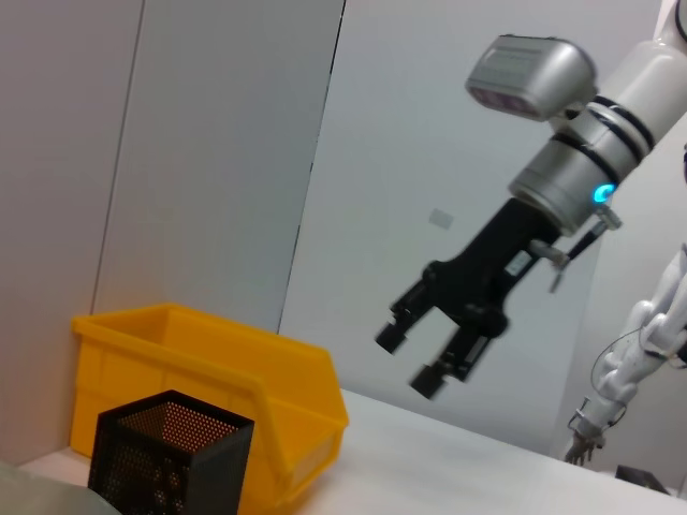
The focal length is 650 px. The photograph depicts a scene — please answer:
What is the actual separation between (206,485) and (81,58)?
12.74 inches

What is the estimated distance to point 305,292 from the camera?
3.119 feet

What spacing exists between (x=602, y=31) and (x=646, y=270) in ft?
5.949

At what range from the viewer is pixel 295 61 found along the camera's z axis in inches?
31.98

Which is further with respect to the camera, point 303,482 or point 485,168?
point 485,168

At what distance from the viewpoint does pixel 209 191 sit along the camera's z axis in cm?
70.3

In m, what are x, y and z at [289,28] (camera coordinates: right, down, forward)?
(-0.055, -0.275, 0.778)

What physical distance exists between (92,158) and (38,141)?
0.191ft

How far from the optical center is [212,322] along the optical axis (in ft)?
2.148

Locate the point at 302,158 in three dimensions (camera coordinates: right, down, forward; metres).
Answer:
(-0.047, -0.141, 0.901)

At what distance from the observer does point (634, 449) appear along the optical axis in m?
2.443

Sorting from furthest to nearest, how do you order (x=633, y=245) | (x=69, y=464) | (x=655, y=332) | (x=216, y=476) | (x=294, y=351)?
1. (x=633, y=245)
2. (x=655, y=332)
3. (x=294, y=351)
4. (x=69, y=464)
5. (x=216, y=476)

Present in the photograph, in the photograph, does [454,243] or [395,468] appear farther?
[454,243]

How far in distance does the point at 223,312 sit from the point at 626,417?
6.947 feet

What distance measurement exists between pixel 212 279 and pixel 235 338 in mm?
127

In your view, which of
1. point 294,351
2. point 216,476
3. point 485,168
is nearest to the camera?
point 216,476

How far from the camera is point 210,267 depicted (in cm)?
74.1

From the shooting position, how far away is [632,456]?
2447 millimetres

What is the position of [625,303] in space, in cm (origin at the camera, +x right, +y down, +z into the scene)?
(106.9, 15.9, 243.9)

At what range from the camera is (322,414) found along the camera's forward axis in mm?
618

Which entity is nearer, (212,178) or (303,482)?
(303,482)

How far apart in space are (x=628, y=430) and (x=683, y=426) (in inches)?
7.28

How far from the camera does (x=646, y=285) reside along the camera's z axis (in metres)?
2.412
